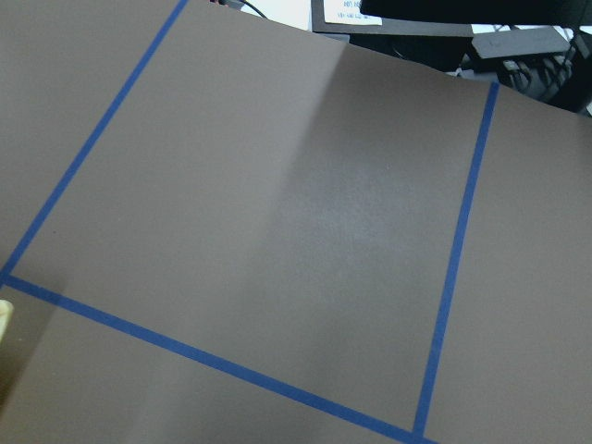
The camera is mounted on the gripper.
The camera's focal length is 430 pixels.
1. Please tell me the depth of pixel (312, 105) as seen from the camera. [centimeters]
52.0 centimeters.
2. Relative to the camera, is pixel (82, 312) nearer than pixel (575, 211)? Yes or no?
Yes.
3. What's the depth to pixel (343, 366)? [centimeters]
39.3 centimeters.
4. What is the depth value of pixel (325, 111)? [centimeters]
51.6 centimeters.
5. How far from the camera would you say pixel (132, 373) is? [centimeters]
38.5 centimeters.
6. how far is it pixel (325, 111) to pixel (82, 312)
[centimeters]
34.2 centimeters.
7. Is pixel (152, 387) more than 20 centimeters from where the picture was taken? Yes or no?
Yes.
